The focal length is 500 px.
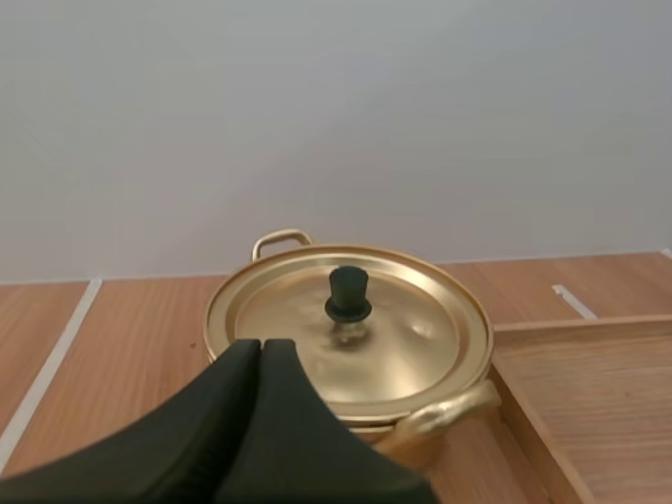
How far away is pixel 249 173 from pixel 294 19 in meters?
0.14

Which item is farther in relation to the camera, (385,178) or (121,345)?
(385,178)

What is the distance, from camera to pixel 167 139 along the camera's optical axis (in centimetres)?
43.1

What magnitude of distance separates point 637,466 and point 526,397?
7.0cm

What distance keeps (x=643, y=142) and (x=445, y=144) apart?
208 mm

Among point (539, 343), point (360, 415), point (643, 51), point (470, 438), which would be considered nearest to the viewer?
point (360, 415)

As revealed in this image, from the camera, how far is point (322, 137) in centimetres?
45.2

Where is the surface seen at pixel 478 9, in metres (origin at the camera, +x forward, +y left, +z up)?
(0.420, -0.121, 0.208)

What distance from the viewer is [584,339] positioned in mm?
395

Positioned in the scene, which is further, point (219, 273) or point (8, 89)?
point (219, 273)

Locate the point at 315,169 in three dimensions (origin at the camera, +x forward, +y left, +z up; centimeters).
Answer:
(46.5, 2.0, 7.8)

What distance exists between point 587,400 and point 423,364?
0.15m

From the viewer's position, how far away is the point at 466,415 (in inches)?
8.43

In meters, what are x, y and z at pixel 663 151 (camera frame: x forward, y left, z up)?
(0.511, -0.334, 0.103)

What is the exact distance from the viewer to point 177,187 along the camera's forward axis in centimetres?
45.3

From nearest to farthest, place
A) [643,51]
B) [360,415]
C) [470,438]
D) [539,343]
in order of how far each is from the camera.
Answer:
[360,415]
[470,438]
[539,343]
[643,51]

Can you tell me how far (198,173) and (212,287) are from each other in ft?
0.36

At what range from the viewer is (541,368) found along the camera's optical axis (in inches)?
14.36

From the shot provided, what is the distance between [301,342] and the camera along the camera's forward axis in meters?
0.28

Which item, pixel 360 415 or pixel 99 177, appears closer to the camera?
pixel 360 415

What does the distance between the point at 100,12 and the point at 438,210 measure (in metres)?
0.35

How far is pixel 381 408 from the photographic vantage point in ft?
0.77

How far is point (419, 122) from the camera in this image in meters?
0.46
